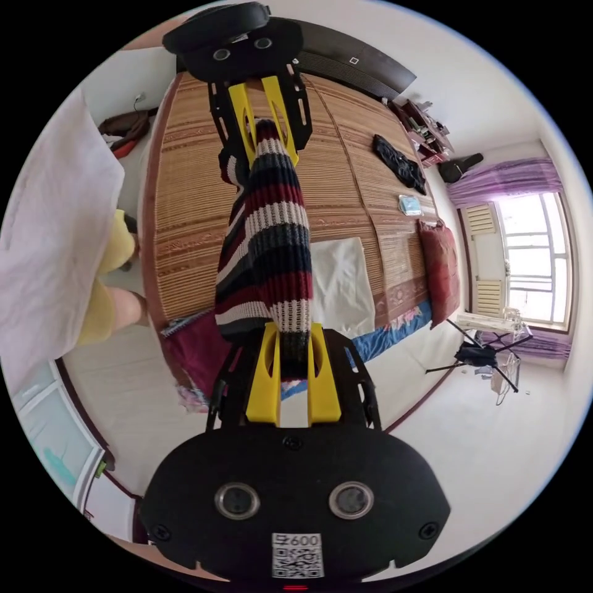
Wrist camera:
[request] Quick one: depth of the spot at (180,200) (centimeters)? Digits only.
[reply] 52.1
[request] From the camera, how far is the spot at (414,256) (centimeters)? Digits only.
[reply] 104.6
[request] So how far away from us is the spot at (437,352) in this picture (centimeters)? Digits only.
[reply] 245.3
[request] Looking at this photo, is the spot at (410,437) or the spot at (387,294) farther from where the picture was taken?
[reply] spot at (410,437)
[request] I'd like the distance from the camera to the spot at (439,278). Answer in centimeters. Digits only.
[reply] 103.8
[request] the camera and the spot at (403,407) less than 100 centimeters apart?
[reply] No.
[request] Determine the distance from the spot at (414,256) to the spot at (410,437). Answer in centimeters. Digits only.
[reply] 244.0
